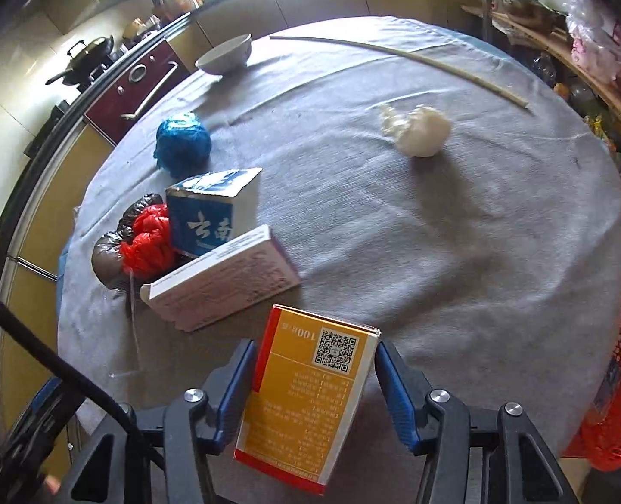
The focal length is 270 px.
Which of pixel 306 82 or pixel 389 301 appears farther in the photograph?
pixel 306 82

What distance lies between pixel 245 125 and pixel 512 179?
0.289 m

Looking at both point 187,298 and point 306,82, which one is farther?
point 306,82

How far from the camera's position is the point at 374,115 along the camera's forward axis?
23.4cm

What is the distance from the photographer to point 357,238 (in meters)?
0.182

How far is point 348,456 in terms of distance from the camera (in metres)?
0.122

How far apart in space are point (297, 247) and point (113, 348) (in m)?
0.232

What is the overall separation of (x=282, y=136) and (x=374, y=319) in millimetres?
204

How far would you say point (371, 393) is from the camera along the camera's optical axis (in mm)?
136

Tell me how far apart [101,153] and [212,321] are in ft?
2.334

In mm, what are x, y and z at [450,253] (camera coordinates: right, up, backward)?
(92, 0, -157)

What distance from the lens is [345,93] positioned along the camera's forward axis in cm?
26.5

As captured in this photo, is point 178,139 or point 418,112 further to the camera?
point 178,139

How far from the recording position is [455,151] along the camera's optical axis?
19.0 cm

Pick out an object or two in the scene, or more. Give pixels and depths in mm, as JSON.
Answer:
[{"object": "white carton", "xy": [222, 277], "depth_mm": 157}, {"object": "orange box", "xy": [308, 397], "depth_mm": 96}, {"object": "grey-clothed table", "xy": [459, 251], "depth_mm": 156}]

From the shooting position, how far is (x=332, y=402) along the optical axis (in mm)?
93

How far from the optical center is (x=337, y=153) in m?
0.224

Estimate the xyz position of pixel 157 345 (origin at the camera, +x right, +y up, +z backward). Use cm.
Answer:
(-13.7, -8.1, -19.7)
